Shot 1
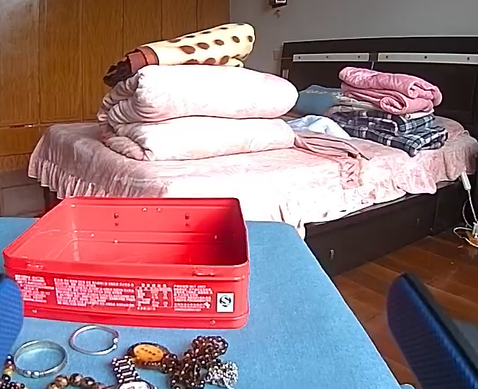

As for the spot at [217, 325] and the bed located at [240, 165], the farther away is the bed located at [240, 165].
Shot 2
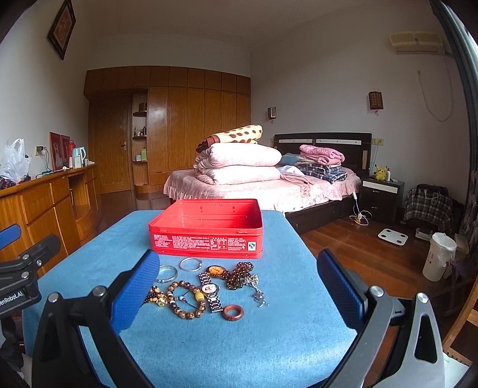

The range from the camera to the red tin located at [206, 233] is 0.37 meters.
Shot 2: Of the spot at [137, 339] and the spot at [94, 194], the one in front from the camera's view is the spot at [137, 339].
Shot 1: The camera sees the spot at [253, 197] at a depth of 1.38 meters.
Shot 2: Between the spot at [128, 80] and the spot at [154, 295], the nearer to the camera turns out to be the spot at [154, 295].
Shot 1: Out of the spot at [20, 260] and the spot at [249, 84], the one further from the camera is the spot at [249, 84].
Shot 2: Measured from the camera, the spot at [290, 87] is 3.10 meters away.
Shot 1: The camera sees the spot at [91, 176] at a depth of 1.67 meters.
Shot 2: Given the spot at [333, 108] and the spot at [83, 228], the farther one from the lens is the spot at [333, 108].
